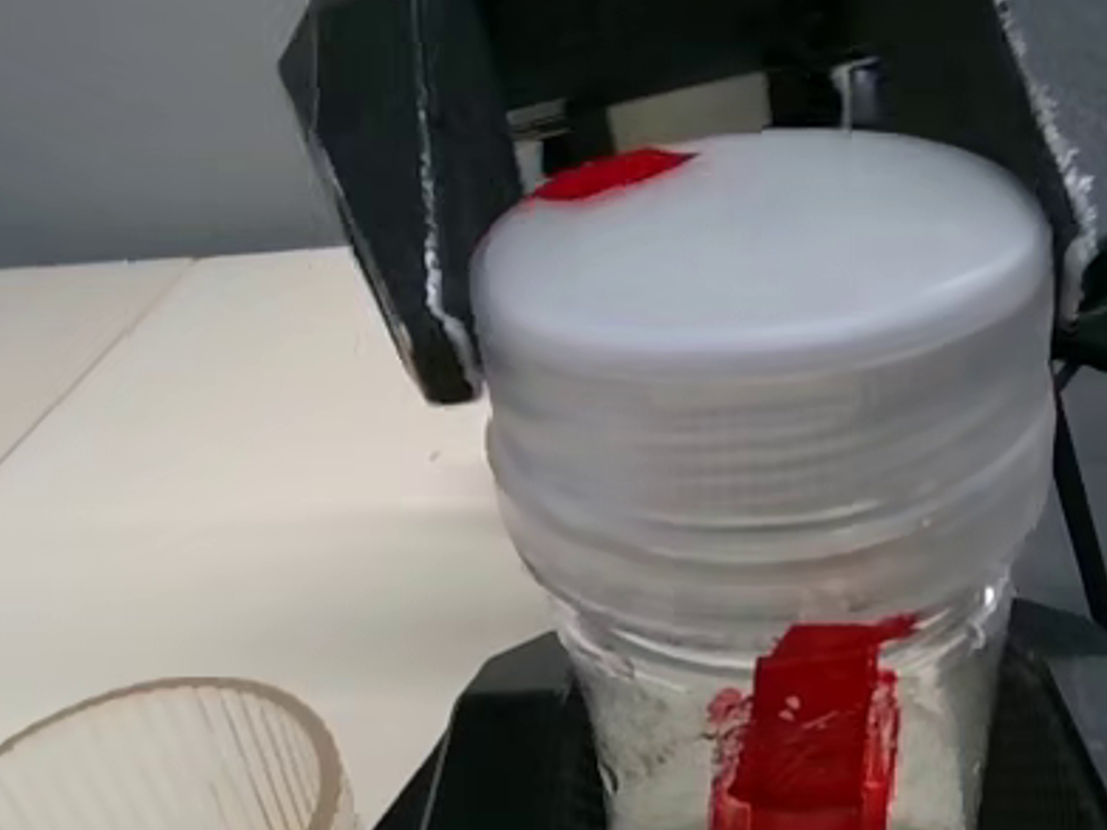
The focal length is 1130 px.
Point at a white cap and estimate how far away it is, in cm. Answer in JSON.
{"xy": [768, 344], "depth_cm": 5.7}
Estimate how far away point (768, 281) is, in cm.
6.1
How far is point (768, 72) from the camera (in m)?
0.127
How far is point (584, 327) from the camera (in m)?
0.063
